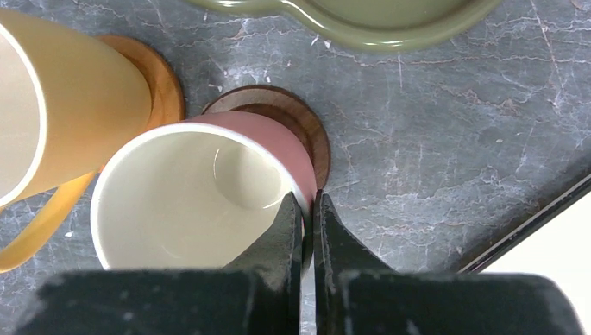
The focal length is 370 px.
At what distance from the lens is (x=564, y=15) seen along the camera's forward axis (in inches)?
8.02

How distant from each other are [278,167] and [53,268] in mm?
242

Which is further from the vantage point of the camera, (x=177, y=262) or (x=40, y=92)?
(x=177, y=262)

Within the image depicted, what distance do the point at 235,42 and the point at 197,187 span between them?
95 mm

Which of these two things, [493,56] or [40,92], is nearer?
[40,92]

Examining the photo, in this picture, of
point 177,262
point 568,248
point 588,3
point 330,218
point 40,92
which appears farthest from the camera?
point 568,248

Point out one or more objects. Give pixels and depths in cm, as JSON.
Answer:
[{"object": "pink mug", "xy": [183, 202], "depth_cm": 18.2}, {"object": "darker coaster", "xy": [295, 120], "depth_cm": 22.8}]

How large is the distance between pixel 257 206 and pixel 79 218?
0.454 feet

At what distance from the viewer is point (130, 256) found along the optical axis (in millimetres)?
149

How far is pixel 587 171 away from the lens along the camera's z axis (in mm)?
219

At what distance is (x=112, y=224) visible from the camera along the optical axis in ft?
0.47

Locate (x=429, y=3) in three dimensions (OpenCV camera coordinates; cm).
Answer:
(7.6, -9.3, 20.5)

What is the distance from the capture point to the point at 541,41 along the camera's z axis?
0.682 feet

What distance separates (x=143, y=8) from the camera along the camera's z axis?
0.23m

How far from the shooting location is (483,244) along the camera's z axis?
23.6 centimetres

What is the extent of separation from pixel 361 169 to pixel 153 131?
0.14 metres

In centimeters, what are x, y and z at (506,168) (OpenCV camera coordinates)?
(13.2, 0.1, 22.5)

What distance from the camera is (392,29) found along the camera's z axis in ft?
0.67
